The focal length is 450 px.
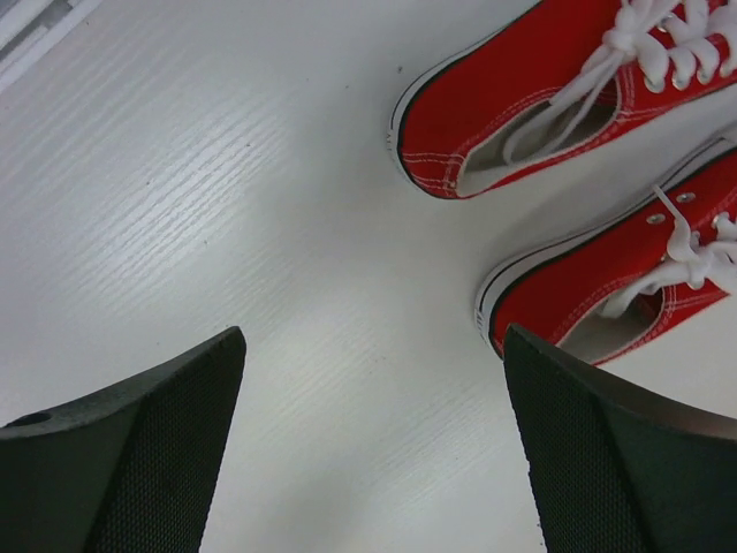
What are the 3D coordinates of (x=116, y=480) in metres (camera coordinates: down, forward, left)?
(0.035, 0.077, 0.045)

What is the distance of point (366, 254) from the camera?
254 mm

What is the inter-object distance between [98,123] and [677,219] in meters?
0.283

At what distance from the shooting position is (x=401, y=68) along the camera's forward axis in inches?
9.01

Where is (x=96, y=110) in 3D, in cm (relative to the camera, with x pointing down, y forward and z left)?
(-8.0, 21.3, 13.3)

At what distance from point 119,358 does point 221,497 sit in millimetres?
110

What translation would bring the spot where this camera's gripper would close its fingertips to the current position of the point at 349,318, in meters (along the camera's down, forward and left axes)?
(0.005, 0.114, 0.013)

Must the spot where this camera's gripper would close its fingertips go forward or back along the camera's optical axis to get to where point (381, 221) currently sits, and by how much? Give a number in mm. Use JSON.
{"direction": "forward", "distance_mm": 101}

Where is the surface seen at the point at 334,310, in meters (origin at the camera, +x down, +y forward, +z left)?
(0.019, 0.260, 0.023)

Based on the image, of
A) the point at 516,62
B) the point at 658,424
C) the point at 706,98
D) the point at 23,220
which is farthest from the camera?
the point at 706,98

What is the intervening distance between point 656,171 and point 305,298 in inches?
8.71

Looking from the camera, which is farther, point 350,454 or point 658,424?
point 350,454

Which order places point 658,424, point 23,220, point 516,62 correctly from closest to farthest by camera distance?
point 658,424 < point 516,62 < point 23,220

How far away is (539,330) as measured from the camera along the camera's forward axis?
0.721 ft

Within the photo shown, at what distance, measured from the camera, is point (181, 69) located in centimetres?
21.4

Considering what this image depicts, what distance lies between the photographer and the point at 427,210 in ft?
0.827

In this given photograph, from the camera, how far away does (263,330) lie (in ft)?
0.843

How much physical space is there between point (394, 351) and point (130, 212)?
0.536 ft

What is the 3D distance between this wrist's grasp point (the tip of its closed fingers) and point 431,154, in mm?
83

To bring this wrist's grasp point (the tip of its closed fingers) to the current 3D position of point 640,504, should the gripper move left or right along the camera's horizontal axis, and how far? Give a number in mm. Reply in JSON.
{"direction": "right", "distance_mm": 44}

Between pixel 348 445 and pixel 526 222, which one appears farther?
pixel 348 445

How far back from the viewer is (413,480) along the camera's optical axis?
0.304 m

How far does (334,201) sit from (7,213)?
161 millimetres

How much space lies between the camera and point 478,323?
10.56 inches

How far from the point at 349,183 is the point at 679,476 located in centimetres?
20.4

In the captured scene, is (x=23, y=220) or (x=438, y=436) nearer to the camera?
(x=23, y=220)

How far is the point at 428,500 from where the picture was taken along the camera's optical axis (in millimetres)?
311
